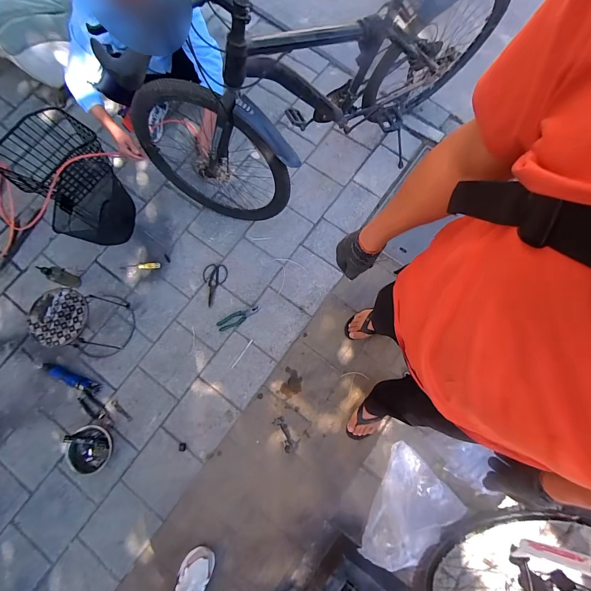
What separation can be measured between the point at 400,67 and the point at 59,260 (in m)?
1.759

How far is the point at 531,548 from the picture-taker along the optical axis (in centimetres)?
82.4

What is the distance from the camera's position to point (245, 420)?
1290 mm

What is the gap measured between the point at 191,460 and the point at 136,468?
22.2 centimetres

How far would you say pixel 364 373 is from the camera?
52.01 inches

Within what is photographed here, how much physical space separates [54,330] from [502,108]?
1384 millimetres

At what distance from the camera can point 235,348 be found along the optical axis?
1.356m

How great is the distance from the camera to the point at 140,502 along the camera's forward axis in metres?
1.236

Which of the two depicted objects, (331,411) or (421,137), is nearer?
(331,411)

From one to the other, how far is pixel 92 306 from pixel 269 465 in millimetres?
1043

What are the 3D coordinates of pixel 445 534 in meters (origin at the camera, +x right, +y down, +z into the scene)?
(0.544, 0.864, 1.118)

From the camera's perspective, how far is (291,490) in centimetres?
123.7

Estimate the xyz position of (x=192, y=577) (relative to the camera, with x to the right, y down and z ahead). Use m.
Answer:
(-0.378, 1.037, 1.136)

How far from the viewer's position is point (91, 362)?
136.1 centimetres

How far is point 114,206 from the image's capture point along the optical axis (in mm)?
1440

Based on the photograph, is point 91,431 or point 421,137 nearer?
point 91,431

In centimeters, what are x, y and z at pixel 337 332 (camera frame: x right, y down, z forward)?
(18.6, 16.3, 136.3)

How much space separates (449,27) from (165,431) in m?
2.032

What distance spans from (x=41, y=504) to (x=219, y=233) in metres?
1.338

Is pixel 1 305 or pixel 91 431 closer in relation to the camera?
pixel 91 431

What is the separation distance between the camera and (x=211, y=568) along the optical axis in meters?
1.158
